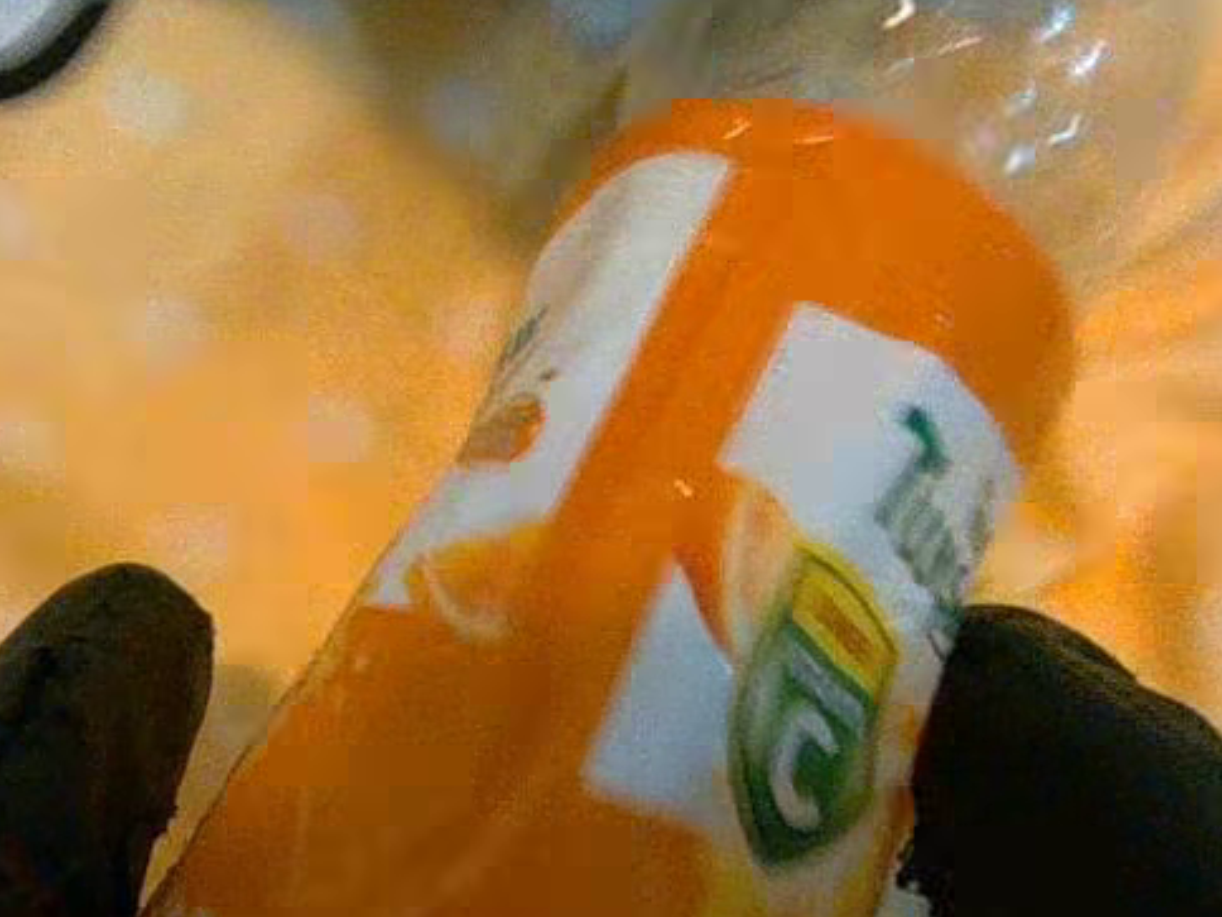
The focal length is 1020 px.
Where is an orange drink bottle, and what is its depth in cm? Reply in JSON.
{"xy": [624, 698], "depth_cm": 7.0}
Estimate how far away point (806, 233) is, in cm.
8.1
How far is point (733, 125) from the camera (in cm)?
8.6
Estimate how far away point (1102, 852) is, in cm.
7.1
